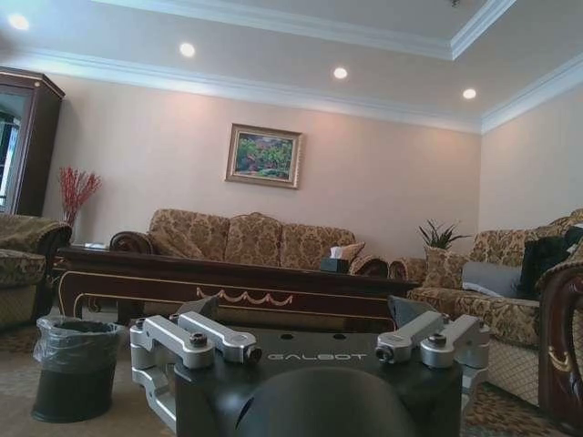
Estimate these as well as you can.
hey which is further back, the point at column 35, row 102 or the point at column 335, row 145
A: the point at column 35, row 102
B: the point at column 335, row 145
Answer:
B: the point at column 335, row 145
Determine whether the point at column 555, row 39 or the point at column 139, row 94 is closer to the camera.
A: the point at column 139, row 94
B: the point at column 555, row 39
Answer:
B: the point at column 555, row 39
Tell me how much more distant the point at column 502, row 180 is than the point at column 25, row 166.
A: 0.22 metres
B: 0.44 metres
C: 0.31 metres
D: 0.63 metres
Answer:
D: 0.63 metres
